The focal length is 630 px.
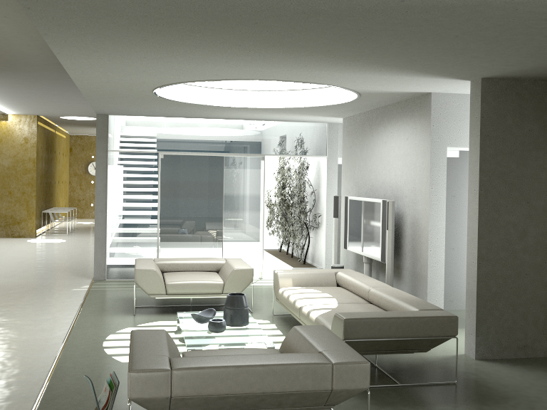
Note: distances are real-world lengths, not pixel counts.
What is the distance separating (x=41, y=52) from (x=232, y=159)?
3.61 meters

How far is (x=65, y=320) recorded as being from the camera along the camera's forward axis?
24.1 feet

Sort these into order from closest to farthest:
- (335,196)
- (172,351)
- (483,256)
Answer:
(172,351) < (483,256) < (335,196)

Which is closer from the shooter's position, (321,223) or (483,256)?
(483,256)

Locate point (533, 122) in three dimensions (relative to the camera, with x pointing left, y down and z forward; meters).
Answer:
(-2.52, -0.81, 6.18)

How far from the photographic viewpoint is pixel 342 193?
10110 millimetres

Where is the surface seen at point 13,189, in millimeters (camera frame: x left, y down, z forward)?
(6910, -407, 16649)

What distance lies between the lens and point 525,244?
20.4 ft

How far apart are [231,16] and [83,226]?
716 inches

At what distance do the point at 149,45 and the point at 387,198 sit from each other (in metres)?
4.43

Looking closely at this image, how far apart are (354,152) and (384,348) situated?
466 cm

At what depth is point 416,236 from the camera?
7439mm

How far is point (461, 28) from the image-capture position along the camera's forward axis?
4103mm

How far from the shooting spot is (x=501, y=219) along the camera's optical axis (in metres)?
6.15

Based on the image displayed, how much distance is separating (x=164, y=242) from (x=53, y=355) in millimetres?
4571

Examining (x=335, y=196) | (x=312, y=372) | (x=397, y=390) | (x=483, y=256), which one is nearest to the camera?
(x=312, y=372)

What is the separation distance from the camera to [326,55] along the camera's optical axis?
5.05m

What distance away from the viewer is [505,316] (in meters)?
6.20

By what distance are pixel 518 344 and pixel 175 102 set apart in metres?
5.05

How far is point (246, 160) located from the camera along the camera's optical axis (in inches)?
419

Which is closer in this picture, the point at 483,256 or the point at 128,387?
the point at 128,387

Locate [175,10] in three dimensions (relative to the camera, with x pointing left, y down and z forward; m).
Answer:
(0.59, -1.17, 3.75)

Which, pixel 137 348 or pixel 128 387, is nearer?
pixel 128 387
